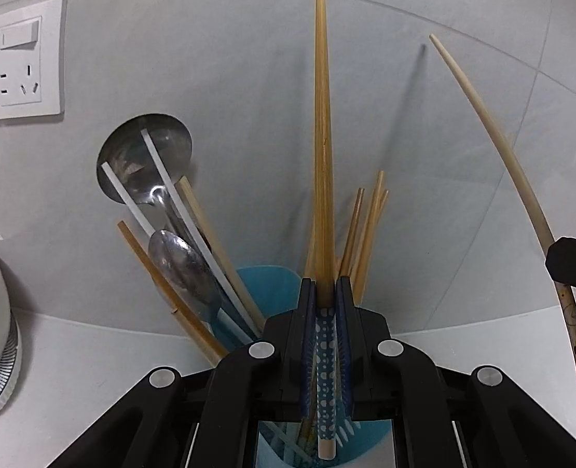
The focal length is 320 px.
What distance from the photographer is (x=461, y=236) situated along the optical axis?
0.291 m

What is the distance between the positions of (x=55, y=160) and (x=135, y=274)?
12.8cm

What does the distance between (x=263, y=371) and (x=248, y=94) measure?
176 mm

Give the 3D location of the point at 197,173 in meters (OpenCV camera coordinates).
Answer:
(-0.067, -0.043, 0.226)

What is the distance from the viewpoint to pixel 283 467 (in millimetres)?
142

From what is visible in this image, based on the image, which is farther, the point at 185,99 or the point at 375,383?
the point at 185,99

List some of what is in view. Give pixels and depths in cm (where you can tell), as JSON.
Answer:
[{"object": "ladle", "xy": [145, 153], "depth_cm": 17.2}, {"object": "blue utensil holder", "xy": [274, 283], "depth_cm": 25.9}, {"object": "pale chopstick", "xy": [508, 164]}, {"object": "wooden chopstick", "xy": [322, 143], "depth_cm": 12.4}]

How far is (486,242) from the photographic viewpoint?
0.301 metres

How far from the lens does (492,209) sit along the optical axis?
0.903 feet

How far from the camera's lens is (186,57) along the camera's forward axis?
17.7 centimetres

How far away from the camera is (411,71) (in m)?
0.194

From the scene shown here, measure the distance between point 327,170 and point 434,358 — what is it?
1.071 ft

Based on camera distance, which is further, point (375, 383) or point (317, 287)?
point (317, 287)

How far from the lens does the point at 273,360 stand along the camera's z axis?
80 millimetres

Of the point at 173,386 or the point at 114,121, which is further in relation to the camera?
the point at 114,121

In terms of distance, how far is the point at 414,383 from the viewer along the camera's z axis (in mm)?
66

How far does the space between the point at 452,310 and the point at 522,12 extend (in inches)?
13.74

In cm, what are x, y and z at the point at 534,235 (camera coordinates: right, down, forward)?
(29.9, 0.7, 30.7)
